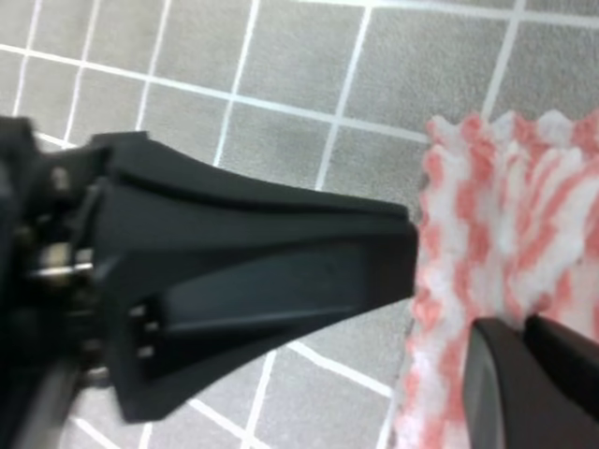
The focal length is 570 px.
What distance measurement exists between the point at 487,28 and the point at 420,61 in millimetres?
20

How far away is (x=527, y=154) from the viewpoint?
0.149 m

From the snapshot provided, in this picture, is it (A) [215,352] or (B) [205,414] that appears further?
(B) [205,414]

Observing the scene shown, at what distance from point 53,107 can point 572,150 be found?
230mm

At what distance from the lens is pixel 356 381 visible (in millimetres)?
183

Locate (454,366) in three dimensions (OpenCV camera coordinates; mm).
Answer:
(47, 36, 164)

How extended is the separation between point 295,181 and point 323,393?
72 millimetres

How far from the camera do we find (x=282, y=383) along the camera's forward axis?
0.650 feet

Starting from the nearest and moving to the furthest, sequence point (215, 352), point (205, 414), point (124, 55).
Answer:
point (215, 352) < point (205, 414) < point (124, 55)

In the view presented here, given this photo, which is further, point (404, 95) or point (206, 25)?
point (206, 25)

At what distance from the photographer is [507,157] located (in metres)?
0.152

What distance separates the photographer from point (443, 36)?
170 millimetres

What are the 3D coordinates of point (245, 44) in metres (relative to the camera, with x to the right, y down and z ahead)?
(-0.016, -0.073, 0.212)

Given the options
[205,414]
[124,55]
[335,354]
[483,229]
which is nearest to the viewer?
[483,229]

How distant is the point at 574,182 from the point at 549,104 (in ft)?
0.085

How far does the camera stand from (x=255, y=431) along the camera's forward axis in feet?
0.668

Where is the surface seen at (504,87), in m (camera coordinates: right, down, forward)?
(0.060, -0.043, 0.159)

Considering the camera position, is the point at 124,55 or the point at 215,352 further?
the point at 124,55

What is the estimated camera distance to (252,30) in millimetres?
210

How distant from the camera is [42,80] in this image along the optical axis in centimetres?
28.1

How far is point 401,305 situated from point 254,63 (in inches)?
4.07

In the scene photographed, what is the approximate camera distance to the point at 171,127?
0.232m

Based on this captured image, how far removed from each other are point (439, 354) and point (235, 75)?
0.408 feet
